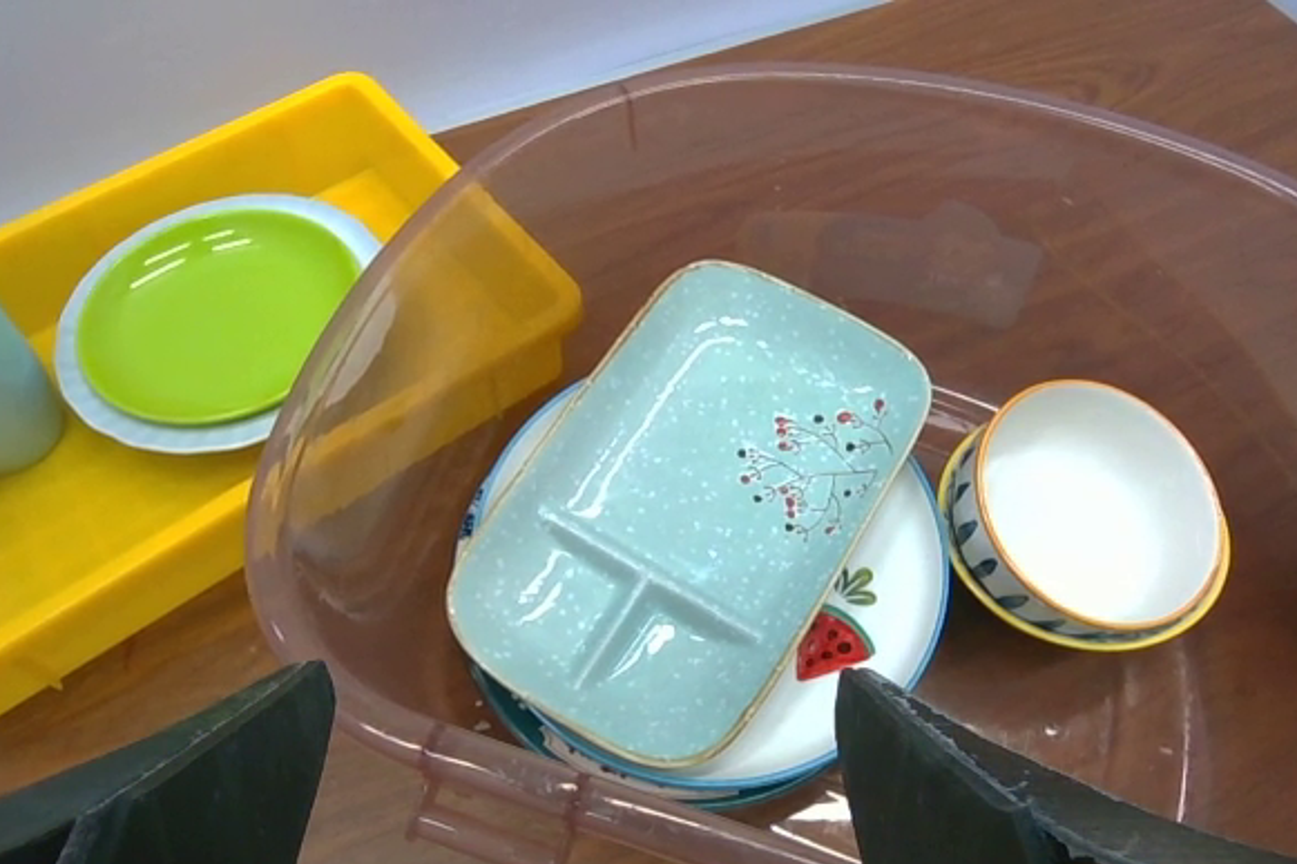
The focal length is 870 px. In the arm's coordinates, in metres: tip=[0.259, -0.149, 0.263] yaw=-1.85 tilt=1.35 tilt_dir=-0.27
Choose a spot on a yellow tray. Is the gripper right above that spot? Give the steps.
Yellow tray: pixel (30, 570)
Where the gripper would land: (608, 805)
Offset right in the picture: about -0.304 m
Offset up in the picture: about 0.152 m
Picture right, in the arm's axes = (cos(yaw), sin(yaw)) = (cos(-1.85), sin(-1.85)) = (-0.276, -0.961)
Picture up, in the arm's axes = (-sin(yaw), cos(yaw)) = (0.961, -0.276)
Move = offset right * picture right + offset up * picture up = -0.304 * (-0.276, -0.961) + 0.152 * (0.961, -0.276) = (0.230, 0.250) m
Goal = tip + move = (0.259, -0.149) + (0.230, 0.250) = (0.489, 0.101) m
Length of the move = sqrt(0.230^2 + 0.250^2) = 0.340 m
Lined up (within 0.02 m)? 0.340 >= 0.02, so no
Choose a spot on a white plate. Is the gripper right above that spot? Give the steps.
White plate: pixel (106, 418)
Where the gripper would land: (608, 805)
Offset right in the picture: about -0.261 m
Offset up in the picture: about 0.217 m
Picture right, in the arm's axes = (cos(yaw), sin(yaw)) = (cos(-1.85), sin(-1.85)) = (-0.276, -0.961)
Picture up, in the arm's axes = (-sin(yaw), cos(yaw)) = (0.961, -0.276)
Move = offset right * picture right + offset up * picture up = -0.261 * (-0.276, -0.961) + 0.217 * (0.961, -0.276) = (0.281, 0.191) m
Goal = tip + move = (0.259, -0.149) + (0.281, 0.191) = (0.540, 0.042) m
Length of the move = sqrt(0.281^2 + 0.191^2) = 0.340 m
Lined up (within 0.02 m)? 0.340 >= 0.02, so no
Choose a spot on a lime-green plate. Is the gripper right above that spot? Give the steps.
Lime-green plate: pixel (204, 313)
Where the gripper would land: (608, 805)
Offset right in the picture: about -0.227 m
Offset up in the picture: about 0.288 m
Picture right, in the arm's axes = (cos(yaw), sin(yaw)) = (cos(-1.85), sin(-1.85)) = (-0.276, -0.961)
Picture up, in the arm's axes = (-sin(yaw), cos(yaw)) = (0.961, -0.276)
Move = offset right * picture right + offset up * picture up = -0.227 * (-0.276, -0.961) + 0.288 * (0.961, -0.276) = (0.339, 0.139) m
Goal = tip + move = (0.259, -0.149) + (0.339, 0.139) = (0.598, -0.010) m
Length of the move = sqrt(0.339^2 + 0.139^2) = 0.366 m
Lined up (within 0.02 m)? 0.366 >= 0.02, so no
